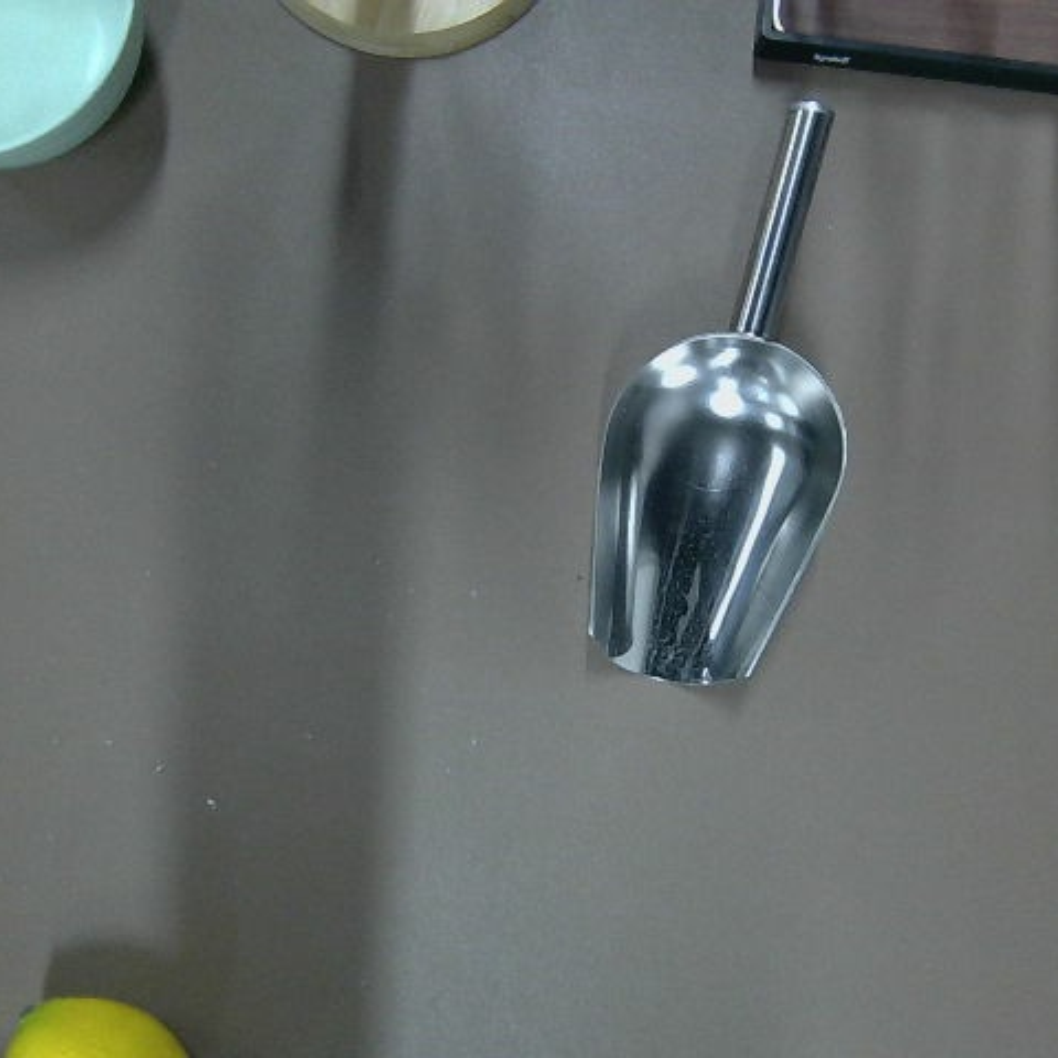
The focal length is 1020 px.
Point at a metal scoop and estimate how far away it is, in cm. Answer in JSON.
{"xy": [724, 435], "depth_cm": 41.9}
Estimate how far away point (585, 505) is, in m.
0.45
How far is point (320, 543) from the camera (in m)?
0.44
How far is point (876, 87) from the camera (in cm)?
46.1
